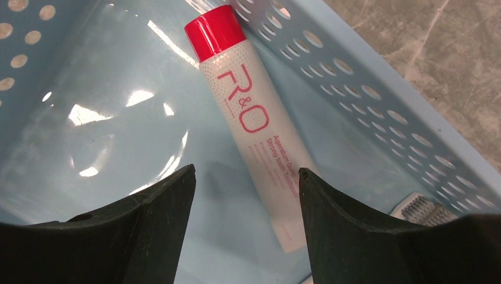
the red cap depth = 12.5 cm.
the red cap sideways correction = Left: 1.4 cm.
